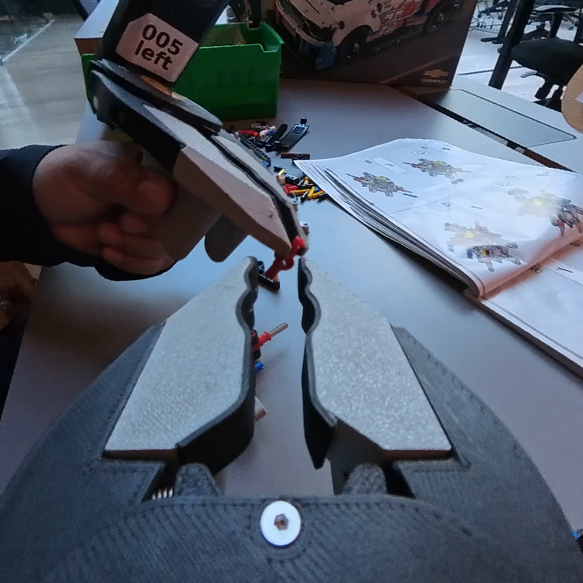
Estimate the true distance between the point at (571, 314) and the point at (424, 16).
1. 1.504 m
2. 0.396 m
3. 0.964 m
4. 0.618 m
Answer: 4
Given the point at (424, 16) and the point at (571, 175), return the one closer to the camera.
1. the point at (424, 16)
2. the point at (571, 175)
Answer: 2
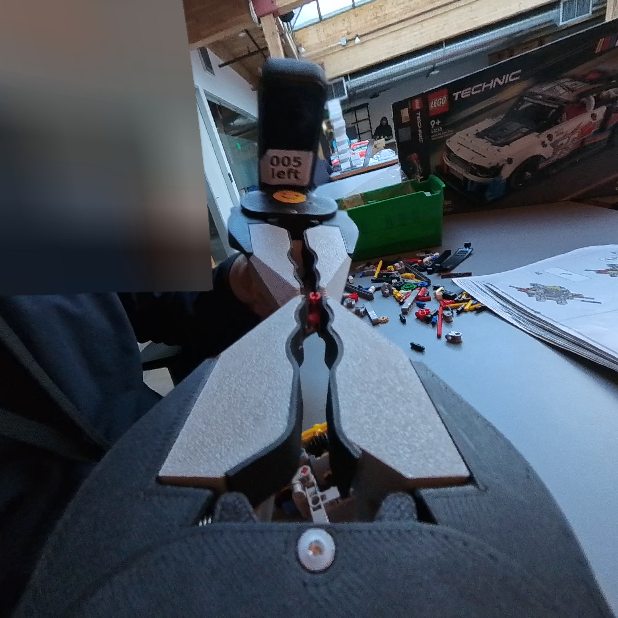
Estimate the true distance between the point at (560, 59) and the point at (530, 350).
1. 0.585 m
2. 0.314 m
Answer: 1
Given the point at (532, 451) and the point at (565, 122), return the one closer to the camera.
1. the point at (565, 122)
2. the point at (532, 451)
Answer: 2
